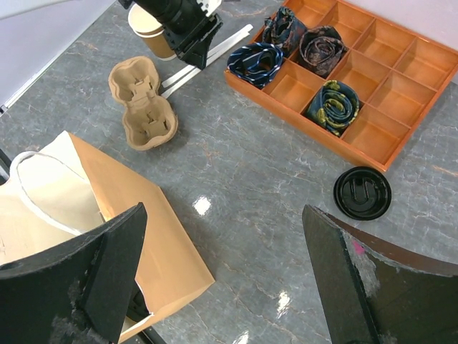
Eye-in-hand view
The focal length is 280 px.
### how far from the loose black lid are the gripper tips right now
40.1 centimetres

